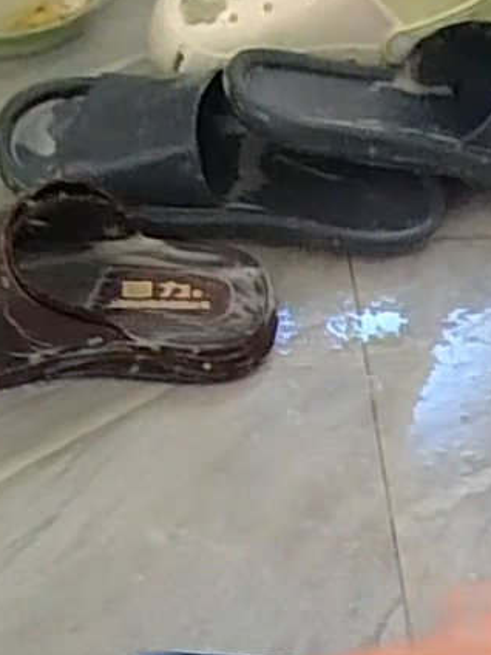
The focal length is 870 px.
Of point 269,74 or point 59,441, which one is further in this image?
point 269,74

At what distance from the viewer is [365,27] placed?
627 millimetres

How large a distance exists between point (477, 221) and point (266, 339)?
0.182 meters

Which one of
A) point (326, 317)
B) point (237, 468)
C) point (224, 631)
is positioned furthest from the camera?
point (326, 317)

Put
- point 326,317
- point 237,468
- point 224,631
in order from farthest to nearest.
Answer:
point 326,317
point 237,468
point 224,631

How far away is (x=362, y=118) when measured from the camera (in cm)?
57.3

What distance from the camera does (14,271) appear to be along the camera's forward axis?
1.397 feet

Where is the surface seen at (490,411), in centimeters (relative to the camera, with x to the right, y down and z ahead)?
(14.0, 5.0, 51.3)

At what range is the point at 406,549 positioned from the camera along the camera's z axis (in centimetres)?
45.9

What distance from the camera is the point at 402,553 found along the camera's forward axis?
457 mm

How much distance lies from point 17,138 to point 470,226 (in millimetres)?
306

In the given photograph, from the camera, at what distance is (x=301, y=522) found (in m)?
0.462

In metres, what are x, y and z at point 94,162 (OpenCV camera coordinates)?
(-0.094, -0.099, 0.555)

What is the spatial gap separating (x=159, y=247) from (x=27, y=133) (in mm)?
147

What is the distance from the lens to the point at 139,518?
46.0cm

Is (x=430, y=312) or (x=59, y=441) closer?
(x=59, y=441)

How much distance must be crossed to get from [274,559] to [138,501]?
0.080 meters

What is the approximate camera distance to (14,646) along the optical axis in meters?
0.410

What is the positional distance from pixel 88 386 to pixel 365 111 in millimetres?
246

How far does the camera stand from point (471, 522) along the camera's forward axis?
0.469 metres

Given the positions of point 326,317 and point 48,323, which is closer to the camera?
point 48,323

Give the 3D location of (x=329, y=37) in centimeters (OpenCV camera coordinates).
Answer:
(5.5, -19.0, 62.9)

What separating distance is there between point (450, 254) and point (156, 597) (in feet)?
0.980
